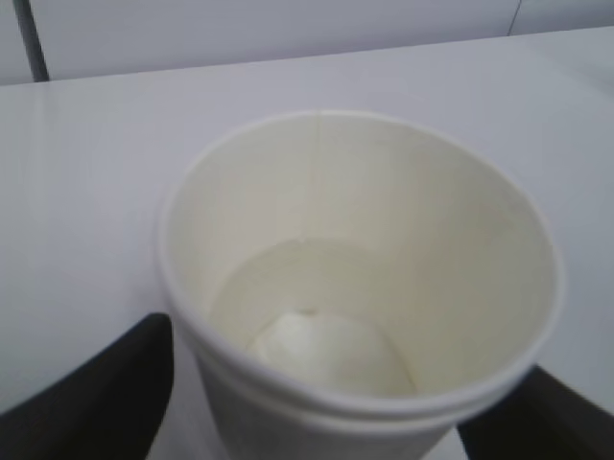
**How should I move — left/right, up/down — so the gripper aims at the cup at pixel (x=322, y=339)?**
right by 0.00m, down by 0.02m

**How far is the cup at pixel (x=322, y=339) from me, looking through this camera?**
0.15m

